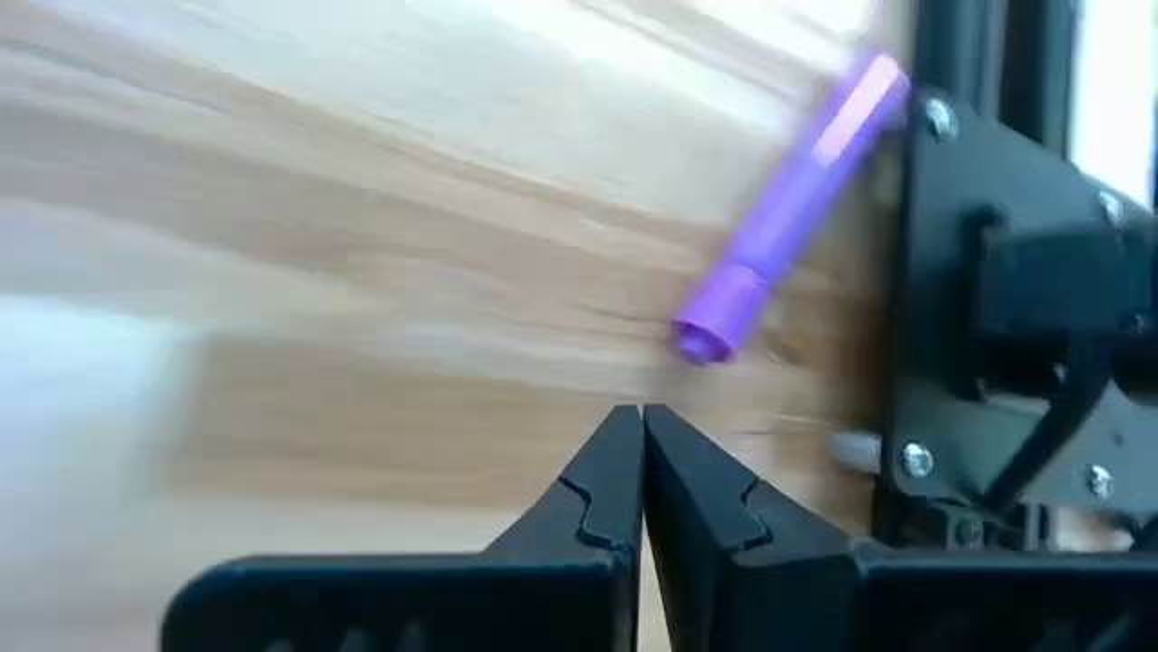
Find the true width of the thin purple plastic marker near [717, 317]. I need it in centimeters. Format: JSON
=> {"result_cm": 1.8}
depth from camera for the thin purple plastic marker near [717, 317]
I need it in centimeters. Format: JSON
=> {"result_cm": 15.8}
